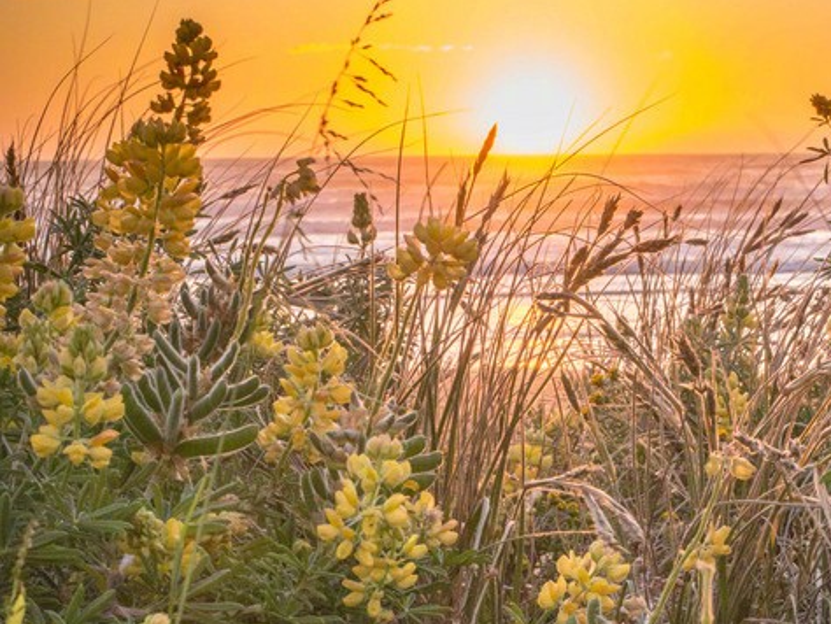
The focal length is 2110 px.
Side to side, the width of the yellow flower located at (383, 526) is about 0.09 metres.
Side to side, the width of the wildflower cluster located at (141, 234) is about 0.06 metres.
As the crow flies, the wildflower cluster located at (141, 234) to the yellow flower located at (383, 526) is 0.25 metres.
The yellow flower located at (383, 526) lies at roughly 1.32 metres from the camera.
